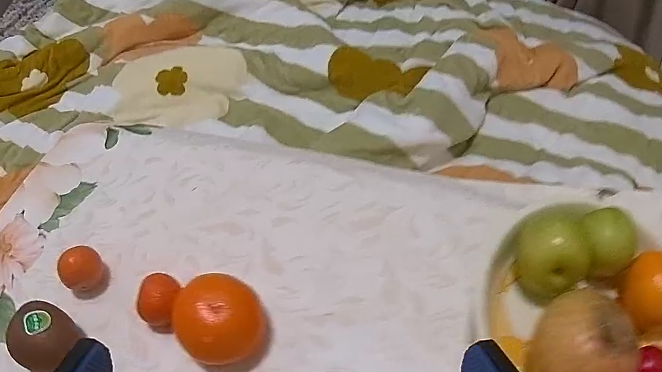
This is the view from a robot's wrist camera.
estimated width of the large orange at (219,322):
5.5 centimeters
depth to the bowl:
24.9 centimeters
